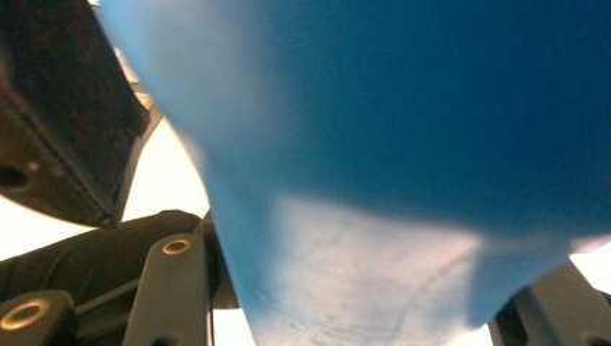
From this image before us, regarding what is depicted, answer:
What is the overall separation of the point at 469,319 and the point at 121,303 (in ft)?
0.254

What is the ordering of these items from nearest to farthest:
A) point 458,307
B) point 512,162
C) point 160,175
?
1. point 512,162
2. point 458,307
3. point 160,175

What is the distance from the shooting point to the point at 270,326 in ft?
0.272

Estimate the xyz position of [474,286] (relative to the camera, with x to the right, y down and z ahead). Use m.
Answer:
(0.034, 0.023, 0.062)

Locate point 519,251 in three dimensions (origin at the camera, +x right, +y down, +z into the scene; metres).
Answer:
(0.038, 0.014, 0.056)

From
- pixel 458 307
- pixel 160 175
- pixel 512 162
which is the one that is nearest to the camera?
pixel 512 162

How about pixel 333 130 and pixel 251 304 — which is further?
pixel 251 304

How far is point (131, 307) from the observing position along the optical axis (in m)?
0.069

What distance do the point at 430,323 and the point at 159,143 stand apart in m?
1.436

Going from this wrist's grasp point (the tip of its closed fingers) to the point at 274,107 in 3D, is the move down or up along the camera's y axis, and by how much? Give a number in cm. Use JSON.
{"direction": "up", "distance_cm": 1.7}

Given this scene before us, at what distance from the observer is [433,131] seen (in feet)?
0.153

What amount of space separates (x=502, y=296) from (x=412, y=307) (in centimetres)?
1.8

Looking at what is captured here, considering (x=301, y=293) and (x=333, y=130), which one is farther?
(x=301, y=293)

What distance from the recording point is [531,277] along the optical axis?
6.1cm

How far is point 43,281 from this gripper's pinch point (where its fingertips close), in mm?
371

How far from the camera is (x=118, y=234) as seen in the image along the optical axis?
1.268 feet

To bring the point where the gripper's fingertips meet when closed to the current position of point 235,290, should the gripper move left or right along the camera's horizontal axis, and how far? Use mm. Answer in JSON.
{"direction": "left", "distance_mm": 27}

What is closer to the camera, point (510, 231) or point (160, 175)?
point (510, 231)

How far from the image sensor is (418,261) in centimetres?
5.9

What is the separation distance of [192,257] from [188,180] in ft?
3.937

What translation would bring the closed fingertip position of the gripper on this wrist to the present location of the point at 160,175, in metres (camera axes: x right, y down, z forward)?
(-0.568, 0.004, 1.098)

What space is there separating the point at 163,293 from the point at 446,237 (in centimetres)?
5.4

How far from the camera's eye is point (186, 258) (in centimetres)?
7.0

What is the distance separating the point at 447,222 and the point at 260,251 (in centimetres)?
3.7

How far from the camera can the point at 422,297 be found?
65mm

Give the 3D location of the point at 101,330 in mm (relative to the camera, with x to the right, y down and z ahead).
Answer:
(-43, 33, 65)

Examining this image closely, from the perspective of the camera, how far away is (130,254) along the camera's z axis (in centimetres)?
36.7
